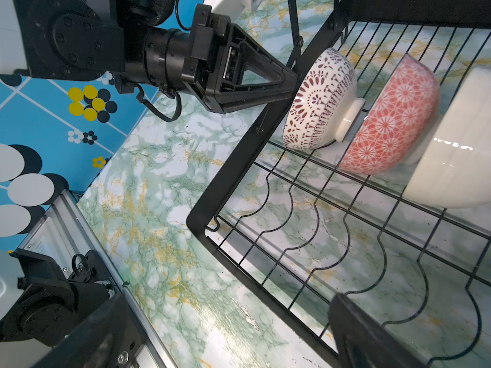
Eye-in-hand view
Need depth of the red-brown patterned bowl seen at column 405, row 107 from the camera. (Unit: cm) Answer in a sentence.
Measured from the camera, the red-brown patterned bowl seen at column 405, row 107 is 17.6 cm away.
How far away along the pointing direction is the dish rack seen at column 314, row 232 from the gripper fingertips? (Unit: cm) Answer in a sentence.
Moving straight along its axis, the tool tip reaches the level of the dish rack seen at column 314, row 232 after 14.5 cm.
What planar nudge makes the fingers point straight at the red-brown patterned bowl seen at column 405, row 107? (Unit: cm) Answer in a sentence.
To center the red-brown patterned bowl seen at column 405, row 107 on the tool axis, the gripper moves 15.0 cm right and 6.4 cm up.
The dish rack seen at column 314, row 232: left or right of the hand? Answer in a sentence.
To reach the dish rack seen at column 314, row 232, the hand has to go right.
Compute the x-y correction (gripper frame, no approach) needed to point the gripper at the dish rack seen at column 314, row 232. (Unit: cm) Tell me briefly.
Move the gripper 11.0 cm right and 7.4 cm down.
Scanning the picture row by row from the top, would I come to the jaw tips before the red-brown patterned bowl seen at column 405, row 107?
No.
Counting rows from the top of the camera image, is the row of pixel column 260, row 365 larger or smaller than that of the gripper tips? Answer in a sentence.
The row number is larger for pixel column 260, row 365.
